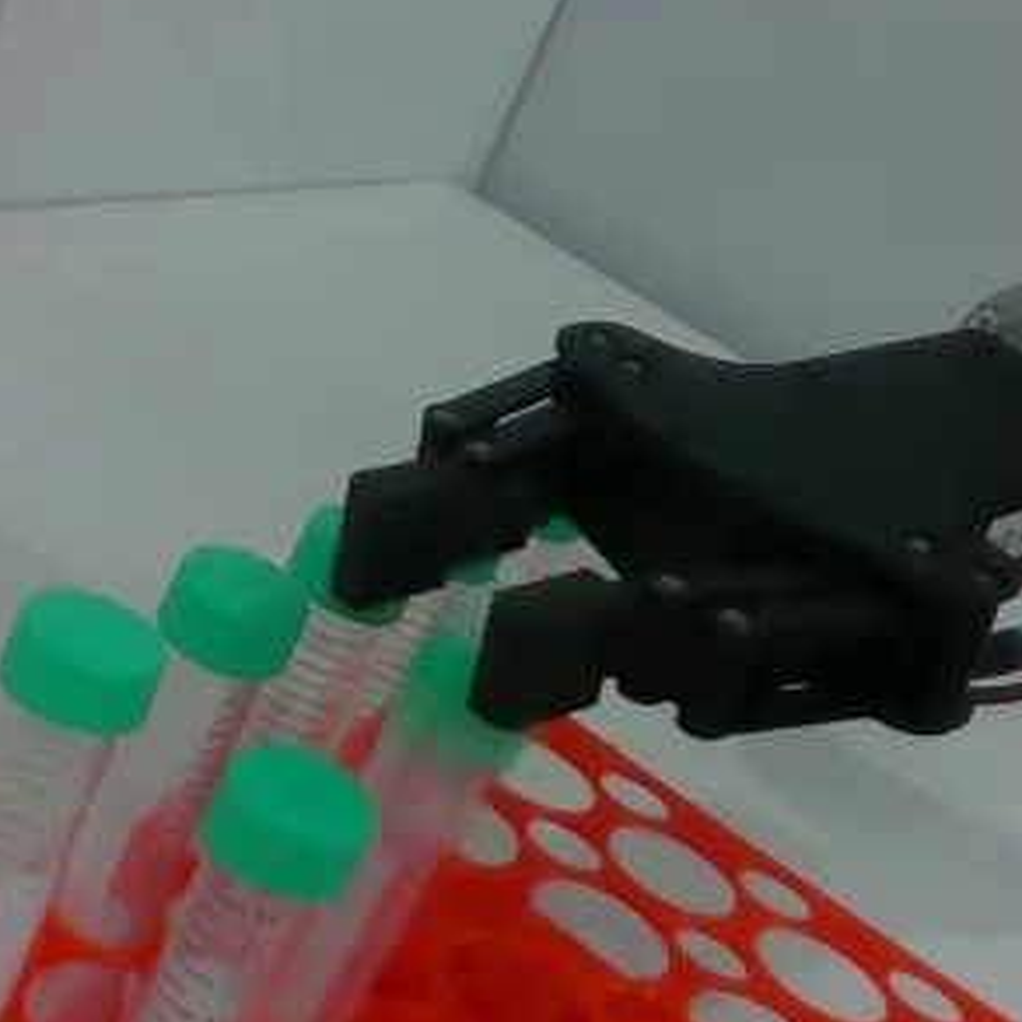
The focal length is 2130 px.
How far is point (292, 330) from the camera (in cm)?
76.9
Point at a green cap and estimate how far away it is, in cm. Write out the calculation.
Location: (82, 656)
Endpoints: (13, 634), (156, 692)
Span in pixels = sqrt((156 - 13)^2 + (692 - 634)^2) = 154 px
Actual span ≈ 2.0 cm
Depth = focal length * actual span / span in pixels = 2130 * 2.0 / 154 = 27.7 cm
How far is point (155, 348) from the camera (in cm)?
70.4
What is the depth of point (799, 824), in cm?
60.8
